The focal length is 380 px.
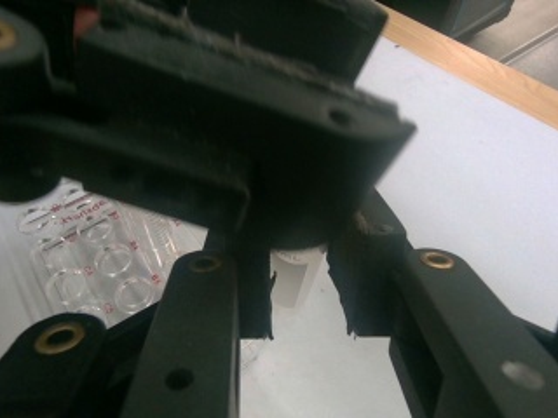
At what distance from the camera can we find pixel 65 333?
0.066 metres

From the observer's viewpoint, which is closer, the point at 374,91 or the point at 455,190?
the point at 455,190

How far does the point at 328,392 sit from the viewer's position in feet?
0.710

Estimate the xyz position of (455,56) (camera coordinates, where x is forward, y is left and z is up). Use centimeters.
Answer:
(46.9, -21.8, 18.8)

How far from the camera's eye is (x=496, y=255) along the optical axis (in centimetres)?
27.6

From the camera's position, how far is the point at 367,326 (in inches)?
3.71

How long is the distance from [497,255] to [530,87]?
0.268 metres

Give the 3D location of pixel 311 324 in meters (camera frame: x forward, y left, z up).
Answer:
(0.240, -0.020, -0.073)

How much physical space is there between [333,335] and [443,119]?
0.244 m

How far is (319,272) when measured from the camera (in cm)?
26.3

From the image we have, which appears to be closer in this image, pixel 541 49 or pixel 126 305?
pixel 126 305

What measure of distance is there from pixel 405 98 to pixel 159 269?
288 millimetres

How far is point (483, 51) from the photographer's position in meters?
1.748

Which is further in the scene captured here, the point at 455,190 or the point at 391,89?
the point at 391,89

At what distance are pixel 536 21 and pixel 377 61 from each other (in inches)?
83.43

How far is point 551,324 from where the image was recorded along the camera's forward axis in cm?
24.5

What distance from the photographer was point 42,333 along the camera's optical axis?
6.5 centimetres
